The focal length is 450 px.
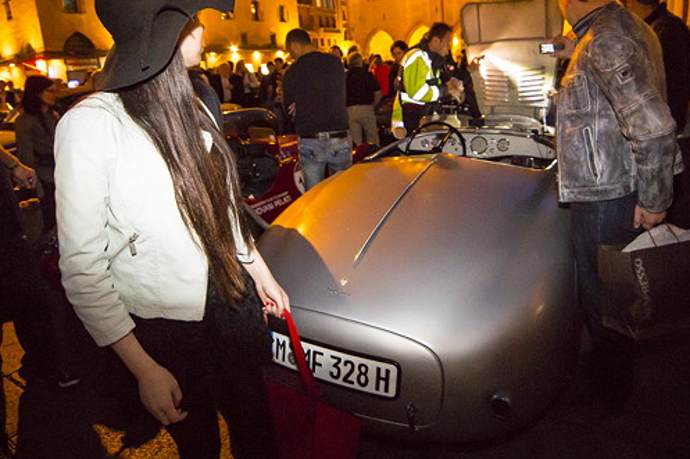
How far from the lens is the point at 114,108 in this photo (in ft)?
3.86

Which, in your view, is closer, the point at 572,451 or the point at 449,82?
the point at 572,451

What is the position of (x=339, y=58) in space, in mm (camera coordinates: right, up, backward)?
(-42, 1698, -4324)

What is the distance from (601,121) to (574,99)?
16 cm

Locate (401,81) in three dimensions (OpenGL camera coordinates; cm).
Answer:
(70, 181, -529)

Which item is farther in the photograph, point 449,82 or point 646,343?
point 449,82

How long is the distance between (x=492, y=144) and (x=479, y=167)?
2.38 feet

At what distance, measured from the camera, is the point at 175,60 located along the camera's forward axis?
124 cm

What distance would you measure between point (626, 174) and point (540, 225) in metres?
0.45

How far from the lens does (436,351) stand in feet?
5.45

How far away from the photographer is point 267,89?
11.4 meters

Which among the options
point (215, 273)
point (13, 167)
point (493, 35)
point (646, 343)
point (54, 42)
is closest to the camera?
point (215, 273)

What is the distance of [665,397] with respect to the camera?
2.33 metres

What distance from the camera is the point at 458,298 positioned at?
1715 millimetres

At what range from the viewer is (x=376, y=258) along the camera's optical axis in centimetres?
190

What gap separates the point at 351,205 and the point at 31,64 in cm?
2336

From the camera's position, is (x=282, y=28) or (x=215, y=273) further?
(x=282, y=28)

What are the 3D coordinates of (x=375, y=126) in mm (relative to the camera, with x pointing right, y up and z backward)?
(498, 1624, -6917)

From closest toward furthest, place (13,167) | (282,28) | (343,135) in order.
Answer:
(13,167) → (343,135) → (282,28)

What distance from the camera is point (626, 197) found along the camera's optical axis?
2035 millimetres

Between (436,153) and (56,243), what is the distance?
2.45 metres

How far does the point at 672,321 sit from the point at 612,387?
0.50m

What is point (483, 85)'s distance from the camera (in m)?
5.37
